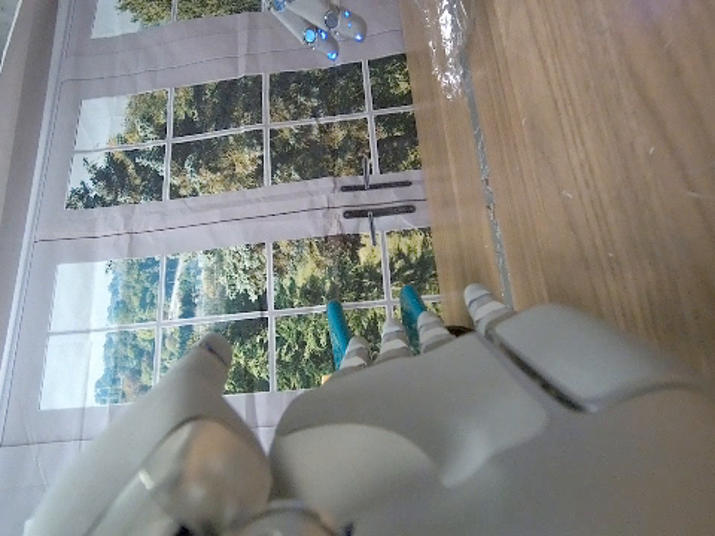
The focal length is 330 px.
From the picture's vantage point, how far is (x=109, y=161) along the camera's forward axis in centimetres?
63.3

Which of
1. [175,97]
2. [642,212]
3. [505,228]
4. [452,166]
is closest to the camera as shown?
[642,212]

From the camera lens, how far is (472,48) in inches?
12.15

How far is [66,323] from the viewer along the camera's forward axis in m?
0.550

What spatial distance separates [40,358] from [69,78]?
0.546m

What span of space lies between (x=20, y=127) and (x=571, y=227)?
976 millimetres

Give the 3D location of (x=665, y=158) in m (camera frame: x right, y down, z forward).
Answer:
(0.114, -0.037, 0.131)

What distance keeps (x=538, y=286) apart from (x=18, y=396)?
0.768 meters

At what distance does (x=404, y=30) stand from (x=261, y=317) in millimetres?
560

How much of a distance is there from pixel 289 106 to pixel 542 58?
0.531 m

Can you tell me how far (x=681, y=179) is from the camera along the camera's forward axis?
126 millimetres

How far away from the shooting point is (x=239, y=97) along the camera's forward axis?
654 mm

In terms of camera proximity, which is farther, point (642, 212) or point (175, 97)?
point (175, 97)

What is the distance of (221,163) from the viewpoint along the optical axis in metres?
0.620

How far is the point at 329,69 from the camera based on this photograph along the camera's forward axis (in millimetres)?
663

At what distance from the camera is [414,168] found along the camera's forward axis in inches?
23.74

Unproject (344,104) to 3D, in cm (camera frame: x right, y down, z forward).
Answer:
(-2.6, -28.6, 64.0)

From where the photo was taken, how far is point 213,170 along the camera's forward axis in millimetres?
617

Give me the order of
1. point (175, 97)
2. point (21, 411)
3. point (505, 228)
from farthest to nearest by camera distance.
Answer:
point (175, 97)
point (21, 411)
point (505, 228)

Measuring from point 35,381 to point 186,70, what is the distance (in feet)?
1.982

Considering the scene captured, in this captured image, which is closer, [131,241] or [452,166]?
[452,166]

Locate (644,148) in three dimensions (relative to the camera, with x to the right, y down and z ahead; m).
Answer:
(0.113, -0.044, 0.140)

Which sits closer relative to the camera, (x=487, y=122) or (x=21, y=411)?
(x=487, y=122)
